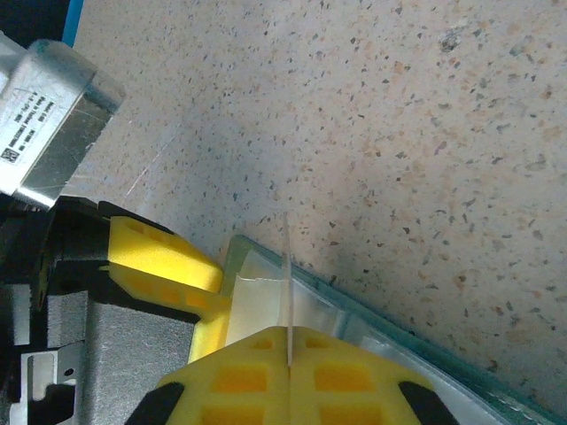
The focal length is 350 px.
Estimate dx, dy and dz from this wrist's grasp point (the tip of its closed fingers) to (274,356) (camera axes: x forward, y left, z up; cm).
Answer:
(-2.0, 0.4, 0.5)

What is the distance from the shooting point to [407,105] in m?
0.123

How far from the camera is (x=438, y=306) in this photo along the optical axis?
0.360 ft

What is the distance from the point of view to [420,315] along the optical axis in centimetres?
11.3

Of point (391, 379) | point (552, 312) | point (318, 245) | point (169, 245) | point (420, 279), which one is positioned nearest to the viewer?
point (391, 379)

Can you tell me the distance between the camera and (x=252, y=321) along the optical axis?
0.540ft

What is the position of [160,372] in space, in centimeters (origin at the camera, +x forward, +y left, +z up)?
(12.3, 4.4, -5.6)

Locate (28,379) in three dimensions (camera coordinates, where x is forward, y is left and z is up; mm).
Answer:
(106, 79, -50)

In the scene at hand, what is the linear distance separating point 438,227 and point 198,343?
93mm

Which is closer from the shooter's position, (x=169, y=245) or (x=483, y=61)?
(x=483, y=61)

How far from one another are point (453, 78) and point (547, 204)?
0.161ft

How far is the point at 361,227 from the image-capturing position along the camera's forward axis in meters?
0.131

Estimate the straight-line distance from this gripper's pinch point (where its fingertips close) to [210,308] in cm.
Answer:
5.3

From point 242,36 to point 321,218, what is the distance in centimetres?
11.8

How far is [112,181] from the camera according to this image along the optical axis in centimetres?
29.8

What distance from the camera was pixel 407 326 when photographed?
0.116 metres

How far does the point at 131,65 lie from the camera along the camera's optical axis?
11.55 inches

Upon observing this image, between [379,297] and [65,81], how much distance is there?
0.392 feet

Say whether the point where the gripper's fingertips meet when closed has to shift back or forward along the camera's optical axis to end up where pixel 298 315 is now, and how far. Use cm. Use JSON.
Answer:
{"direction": "forward", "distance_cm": 5.3}

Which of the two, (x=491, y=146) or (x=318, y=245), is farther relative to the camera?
(x=318, y=245)

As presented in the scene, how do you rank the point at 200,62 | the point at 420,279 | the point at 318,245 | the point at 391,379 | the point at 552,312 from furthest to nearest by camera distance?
the point at 200,62
the point at 318,245
the point at 420,279
the point at 552,312
the point at 391,379

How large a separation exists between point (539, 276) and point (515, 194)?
0.023 meters

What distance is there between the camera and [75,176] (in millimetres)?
367

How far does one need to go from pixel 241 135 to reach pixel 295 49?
5.1 cm

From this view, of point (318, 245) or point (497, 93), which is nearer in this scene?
point (497, 93)

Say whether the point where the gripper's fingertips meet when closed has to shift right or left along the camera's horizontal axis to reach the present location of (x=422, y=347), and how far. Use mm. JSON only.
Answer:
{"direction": "right", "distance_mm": 43}

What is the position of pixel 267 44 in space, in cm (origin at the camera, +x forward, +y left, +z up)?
(17.7, 0.9, 8.8)
